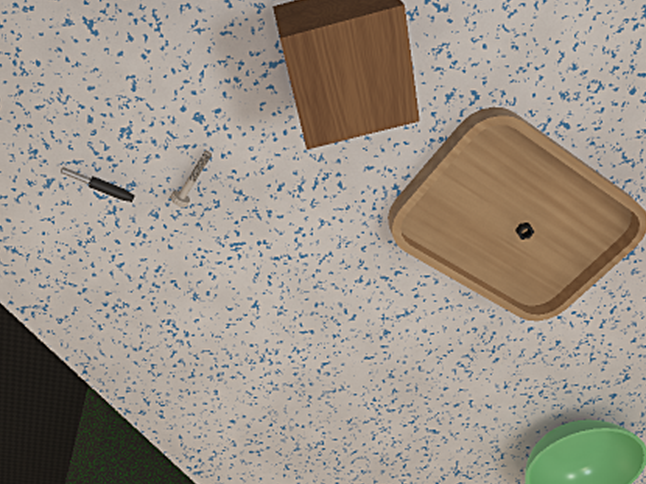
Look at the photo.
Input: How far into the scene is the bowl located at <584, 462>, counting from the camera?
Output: Looks like 23.6 inches.
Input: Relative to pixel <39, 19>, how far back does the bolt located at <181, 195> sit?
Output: by 2.3 inches
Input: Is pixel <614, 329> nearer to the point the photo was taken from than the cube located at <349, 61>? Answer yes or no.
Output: No
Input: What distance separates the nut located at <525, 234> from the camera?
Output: Around 18.1 inches.
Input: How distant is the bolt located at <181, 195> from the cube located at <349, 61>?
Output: Best guess: 5.5 inches.
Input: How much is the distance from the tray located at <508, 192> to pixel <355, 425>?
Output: They're about 9.0 inches apart.
